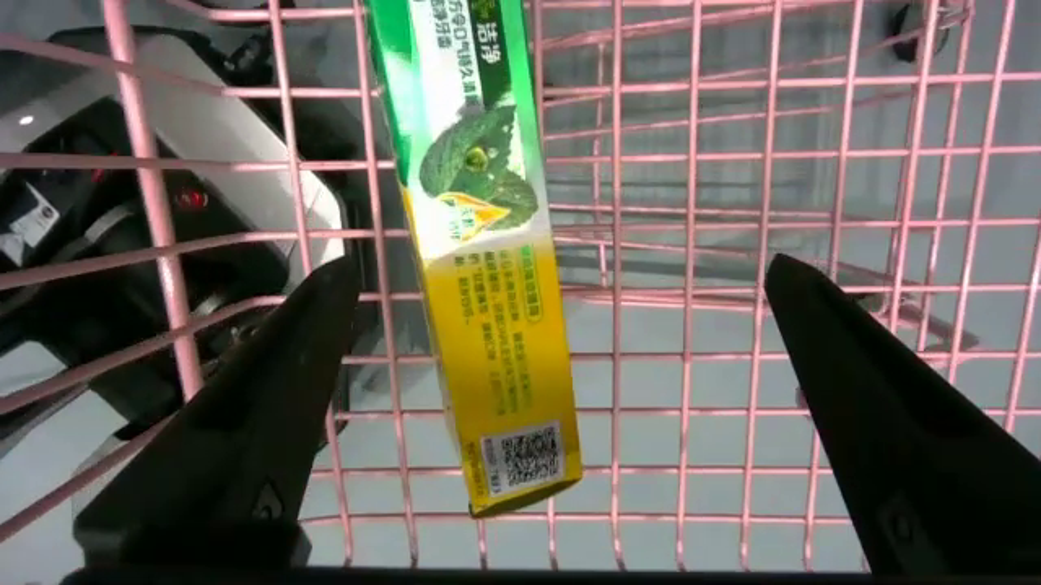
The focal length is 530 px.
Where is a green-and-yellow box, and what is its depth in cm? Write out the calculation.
Position in the image: (480, 277)
Endpoints: (419, 259), (552, 237)
Size in pixels = sqrt((552 - 419)^2 + (259 - 237)^2) = 135 px
Actual size ≈ 3.9 cm
Distance from the camera = focal length * actual size / size in pixels = 530 * 3.9 / 135 = 15.3 cm
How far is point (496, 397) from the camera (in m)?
0.163
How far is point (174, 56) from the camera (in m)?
0.557
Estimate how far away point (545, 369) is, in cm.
16.6
